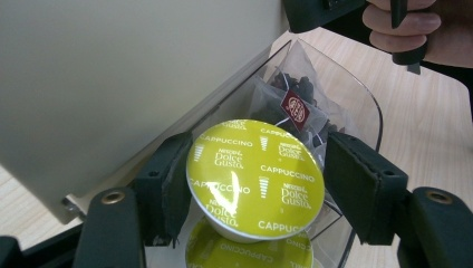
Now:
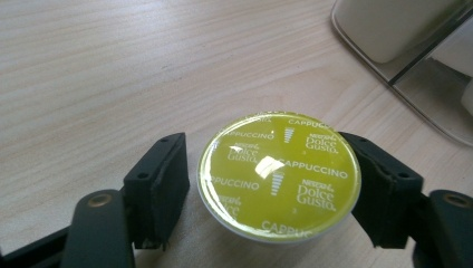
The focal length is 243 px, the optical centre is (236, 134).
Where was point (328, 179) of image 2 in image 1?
moved
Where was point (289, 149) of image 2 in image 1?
moved
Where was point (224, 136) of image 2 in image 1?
moved
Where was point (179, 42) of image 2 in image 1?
out of view
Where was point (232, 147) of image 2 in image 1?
moved
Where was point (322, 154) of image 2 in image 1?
moved
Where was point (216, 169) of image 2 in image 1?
moved
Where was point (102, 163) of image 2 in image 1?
out of view
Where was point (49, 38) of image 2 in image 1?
out of view
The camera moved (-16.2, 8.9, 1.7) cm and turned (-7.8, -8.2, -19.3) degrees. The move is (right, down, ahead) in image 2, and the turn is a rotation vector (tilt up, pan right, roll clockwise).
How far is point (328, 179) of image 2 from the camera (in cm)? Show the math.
Match in image 1: it moved, so can't triangulate
Estimated depth ≈ 6.5 cm
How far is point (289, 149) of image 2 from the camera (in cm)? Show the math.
Match in image 1: it moved, so can't triangulate
Estimated depth ≈ 7.2 cm
